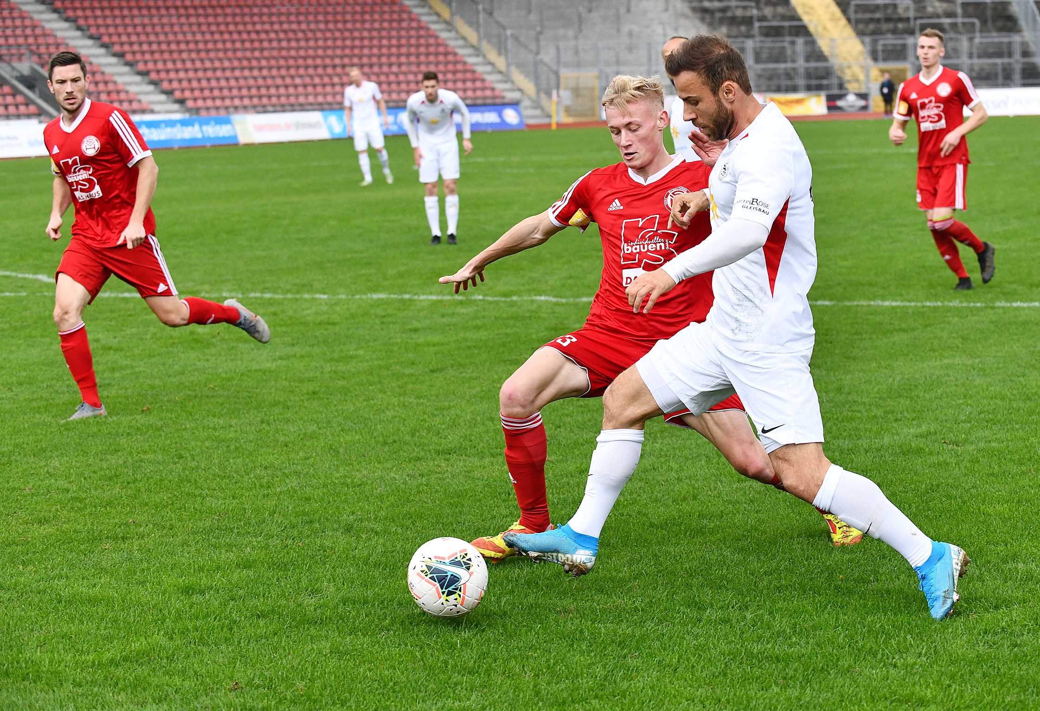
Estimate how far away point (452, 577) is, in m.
7.586
